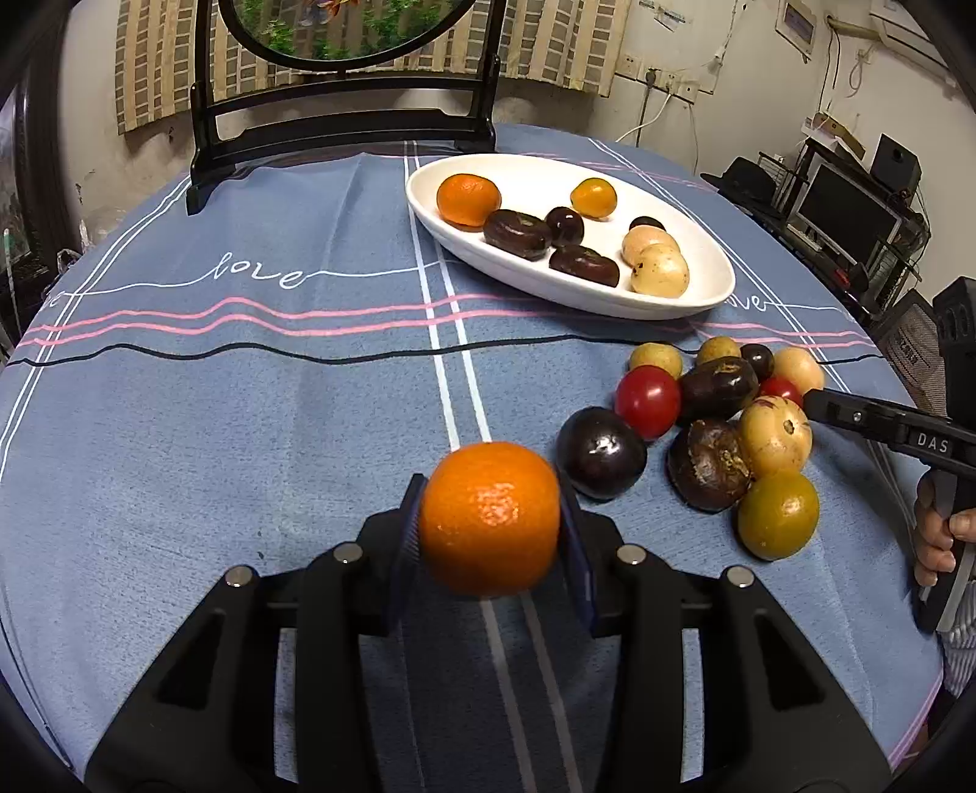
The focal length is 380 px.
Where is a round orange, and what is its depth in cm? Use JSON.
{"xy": [490, 517], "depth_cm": 8.9}
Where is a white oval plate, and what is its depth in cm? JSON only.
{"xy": [531, 177], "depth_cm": 32.4}
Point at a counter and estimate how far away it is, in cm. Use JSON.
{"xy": [244, 415], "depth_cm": 13.5}
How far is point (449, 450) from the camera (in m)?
0.144
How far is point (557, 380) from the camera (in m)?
0.175
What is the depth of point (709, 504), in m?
0.129
